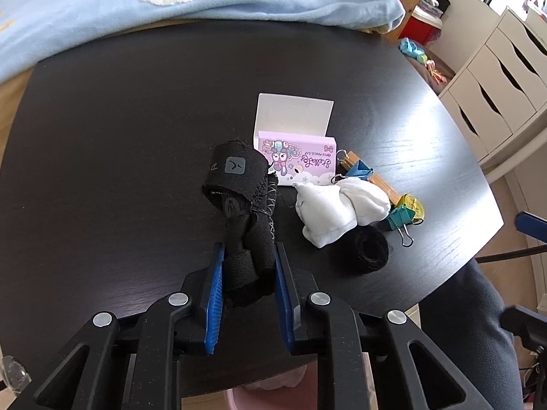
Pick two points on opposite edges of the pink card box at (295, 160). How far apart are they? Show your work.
True size: about 3.8 cm
Edges: (295, 182), (297, 134)
Size in the image = sqrt((297 - 295)^2 + (182 - 134)^2) = 48 px
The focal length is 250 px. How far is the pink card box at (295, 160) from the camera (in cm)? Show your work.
Depth = focal length * true size / size in the image = 250 * 3.8 / 48 = 19.8 cm
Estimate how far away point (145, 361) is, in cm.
5.0
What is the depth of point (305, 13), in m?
0.305
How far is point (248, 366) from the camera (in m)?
0.132
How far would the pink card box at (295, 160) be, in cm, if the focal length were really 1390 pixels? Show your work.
Depth = focal length * true size / size in the image = 1390 * 3.8 / 48 = 110.0 cm
